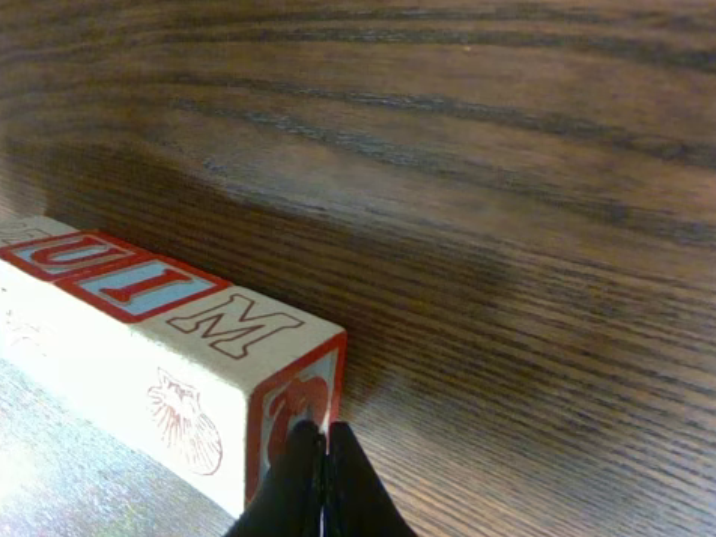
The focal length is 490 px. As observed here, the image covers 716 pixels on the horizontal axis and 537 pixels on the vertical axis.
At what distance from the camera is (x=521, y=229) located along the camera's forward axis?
3.22 inches

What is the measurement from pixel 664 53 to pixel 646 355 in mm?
43

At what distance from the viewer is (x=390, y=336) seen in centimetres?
9.9

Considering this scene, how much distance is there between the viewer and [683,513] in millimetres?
81

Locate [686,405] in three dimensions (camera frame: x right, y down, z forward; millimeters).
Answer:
(49, 20, 76)

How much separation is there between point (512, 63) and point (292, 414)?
0.234 feet

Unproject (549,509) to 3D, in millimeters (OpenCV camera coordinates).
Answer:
(35, 44, 92)

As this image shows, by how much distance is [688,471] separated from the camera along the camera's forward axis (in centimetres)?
7.9

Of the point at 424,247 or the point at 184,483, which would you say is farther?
the point at 184,483

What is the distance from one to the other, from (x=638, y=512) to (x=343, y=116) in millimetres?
85

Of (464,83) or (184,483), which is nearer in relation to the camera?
(464,83)

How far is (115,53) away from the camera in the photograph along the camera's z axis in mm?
119

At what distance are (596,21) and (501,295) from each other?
43mm

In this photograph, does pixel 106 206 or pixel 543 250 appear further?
pixel 106 206

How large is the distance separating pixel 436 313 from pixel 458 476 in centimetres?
3.4

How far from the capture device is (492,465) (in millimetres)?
95

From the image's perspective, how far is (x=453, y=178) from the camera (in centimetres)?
8.5

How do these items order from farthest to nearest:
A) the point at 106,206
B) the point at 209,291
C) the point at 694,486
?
the point at 106,206, the point at 209,291, the point at 694,486

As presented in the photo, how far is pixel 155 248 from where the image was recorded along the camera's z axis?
130mm

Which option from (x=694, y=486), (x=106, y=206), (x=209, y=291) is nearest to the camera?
(x=694, y=486)

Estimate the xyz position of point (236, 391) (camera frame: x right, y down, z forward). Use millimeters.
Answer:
(-20, 21, 81)

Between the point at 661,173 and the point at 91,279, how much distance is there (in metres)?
0.11

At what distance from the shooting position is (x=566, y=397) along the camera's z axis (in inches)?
3.34
